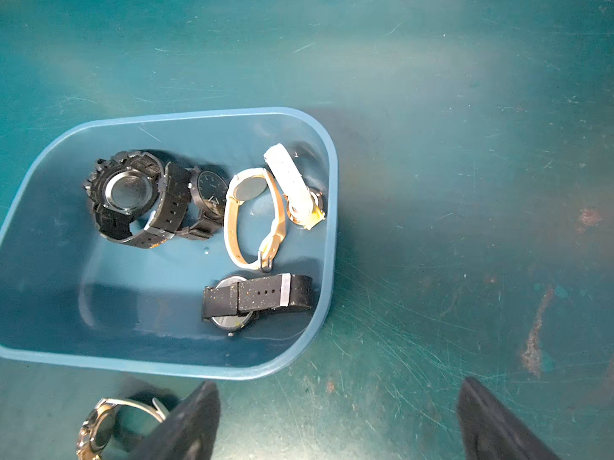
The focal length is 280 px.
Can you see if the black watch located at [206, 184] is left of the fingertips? yes
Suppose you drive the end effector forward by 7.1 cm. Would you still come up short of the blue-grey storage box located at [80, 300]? yes
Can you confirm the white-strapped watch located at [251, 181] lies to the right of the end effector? no
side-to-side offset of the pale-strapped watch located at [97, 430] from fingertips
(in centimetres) Probably 16.3 cm left.
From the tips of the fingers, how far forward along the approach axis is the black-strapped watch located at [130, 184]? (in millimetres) 173 mm from the fingertips.
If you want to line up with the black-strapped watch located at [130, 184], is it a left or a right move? I'd say left.
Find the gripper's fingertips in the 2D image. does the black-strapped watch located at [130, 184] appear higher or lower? The black-strapped watch located at [130, 184] is higher in the 2D image.
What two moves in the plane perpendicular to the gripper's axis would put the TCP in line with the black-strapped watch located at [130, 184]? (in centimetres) Go 17.2 cm left and 2.2 cm up.
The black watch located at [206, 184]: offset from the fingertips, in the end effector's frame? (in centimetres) Shift 10.4 cm left, 2.4 cm up and 16.6 cm forward.
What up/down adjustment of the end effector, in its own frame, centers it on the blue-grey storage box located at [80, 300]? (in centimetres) You'd move 6.0 cm down.
